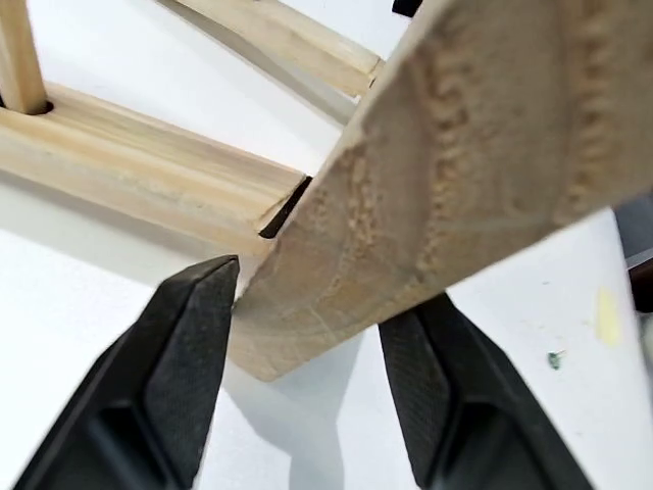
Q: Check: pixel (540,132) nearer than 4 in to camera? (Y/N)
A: Y
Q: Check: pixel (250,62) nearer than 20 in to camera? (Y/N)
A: Y
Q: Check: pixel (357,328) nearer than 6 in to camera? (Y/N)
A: Y
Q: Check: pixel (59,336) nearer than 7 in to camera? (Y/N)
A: Y
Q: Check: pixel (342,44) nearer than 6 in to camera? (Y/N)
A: N
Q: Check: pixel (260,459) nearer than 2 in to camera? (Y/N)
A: N
